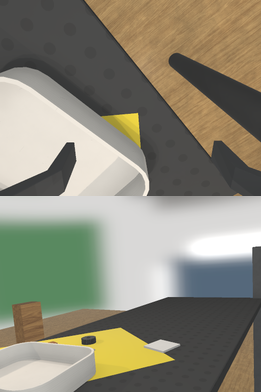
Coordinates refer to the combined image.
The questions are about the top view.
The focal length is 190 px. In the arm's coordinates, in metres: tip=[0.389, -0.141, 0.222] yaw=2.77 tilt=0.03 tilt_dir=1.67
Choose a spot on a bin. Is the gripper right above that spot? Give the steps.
Bin: at (50, 131)
Going straight down, the gripper lands at: (132, 77)
Offset right in the image ≈ -0.125 m
Offset up in the image ≈ -0.082 m
Image right, in the arm's axes = (cos(yaw), sin(yaw)) = (cos(2.77), sin(2.77)) = (-0.932, 0.363)
Image up, in the arm's axes = (-sin(yaw), cos(yaw)) = (-0.363, -0.932)
Move = offset right × image right + offset up × image up = -0.125 × (-0.932, 0.363) + (-0.082) × (-0.363, -0.932) = (0.146, 0.031) m
Target = tip + move = (0.389, -0.141) + (0.146, 0.031) = (0.535, -0.110) m
Distance to move = √(0.146² + 0.031²) = 0.149 m
Lined up (within 0.02 m)? 0.149 ≥ 0.02, so no
